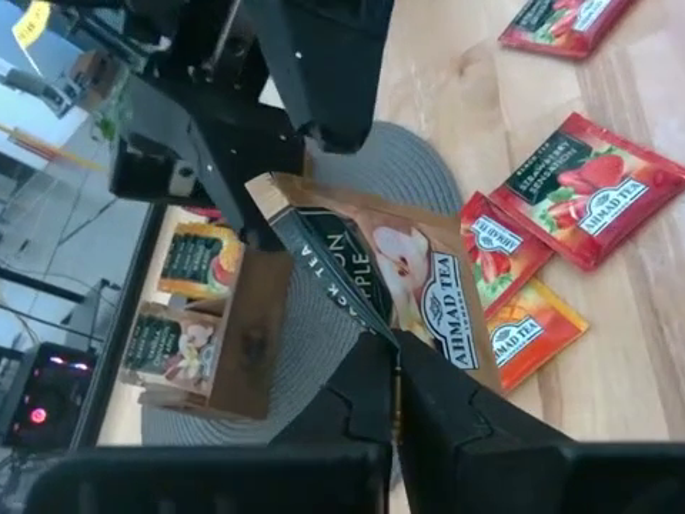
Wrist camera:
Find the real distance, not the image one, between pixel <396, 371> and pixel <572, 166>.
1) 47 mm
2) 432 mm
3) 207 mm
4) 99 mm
3) 207 mm
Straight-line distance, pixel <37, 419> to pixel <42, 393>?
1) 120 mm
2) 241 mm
1) 120 mm
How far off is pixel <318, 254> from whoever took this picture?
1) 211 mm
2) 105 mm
2) 105 mm
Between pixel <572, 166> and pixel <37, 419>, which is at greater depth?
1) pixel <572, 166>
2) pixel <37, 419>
2) pixel <37, 419>
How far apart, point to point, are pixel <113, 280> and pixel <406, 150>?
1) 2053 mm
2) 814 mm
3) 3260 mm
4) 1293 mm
3) 3260 mm
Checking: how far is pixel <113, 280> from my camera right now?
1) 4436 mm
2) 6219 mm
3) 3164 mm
3) 3164 mm
